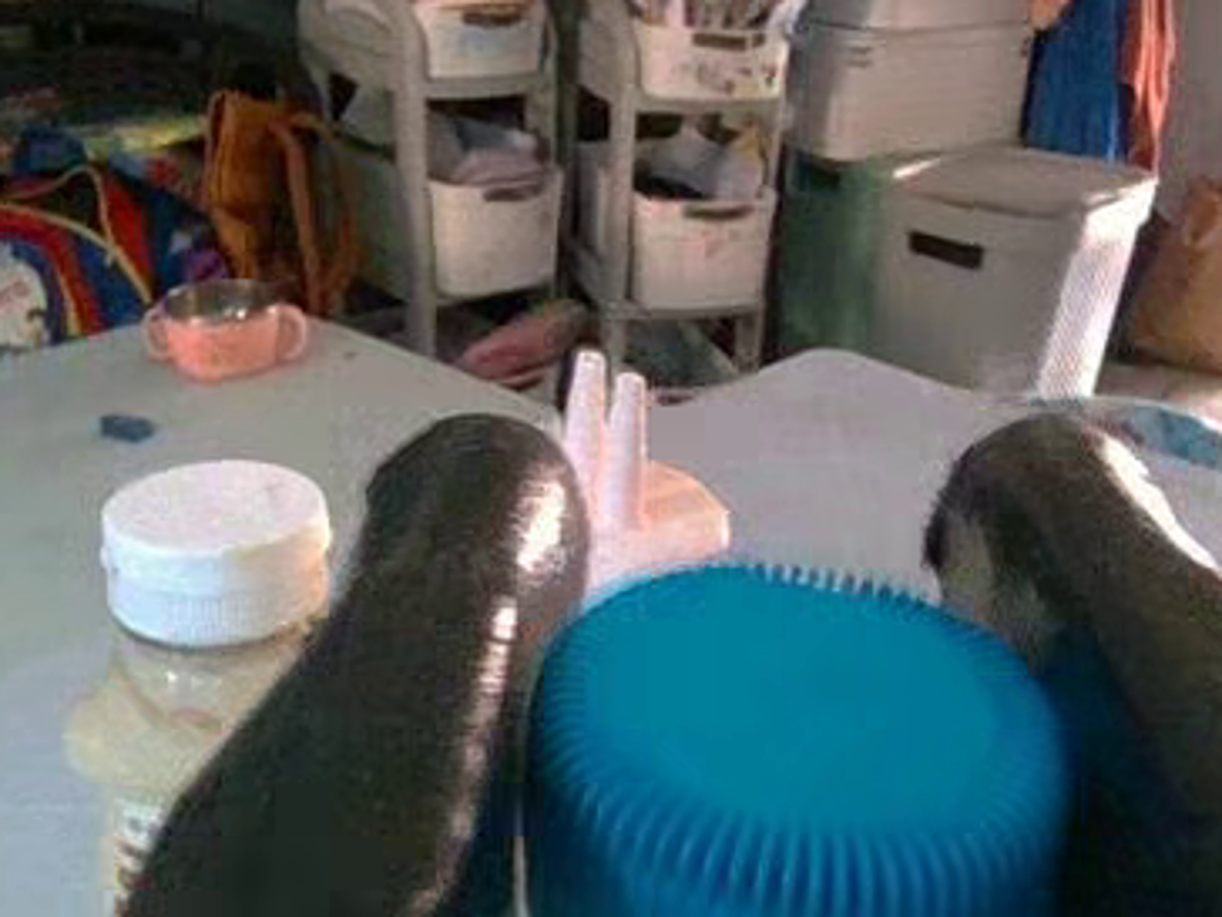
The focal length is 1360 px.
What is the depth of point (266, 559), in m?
0.244
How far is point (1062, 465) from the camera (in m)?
0.091
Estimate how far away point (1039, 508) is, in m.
0.088
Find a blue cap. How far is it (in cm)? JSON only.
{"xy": [793, 817], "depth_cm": 6.8}
